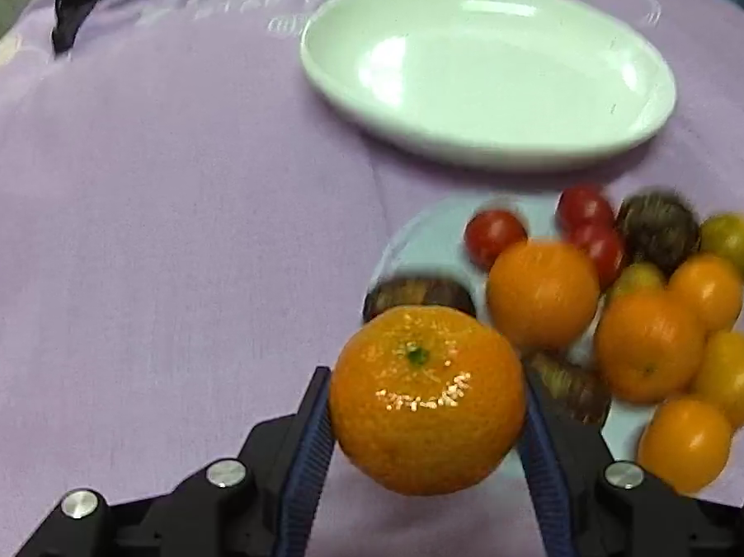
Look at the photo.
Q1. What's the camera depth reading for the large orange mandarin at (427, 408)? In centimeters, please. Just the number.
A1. 9.2

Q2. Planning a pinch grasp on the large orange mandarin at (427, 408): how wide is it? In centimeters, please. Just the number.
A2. 4.0

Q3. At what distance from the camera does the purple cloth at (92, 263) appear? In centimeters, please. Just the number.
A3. 21.9

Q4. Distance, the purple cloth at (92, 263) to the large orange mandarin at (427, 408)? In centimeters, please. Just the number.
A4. 21.2

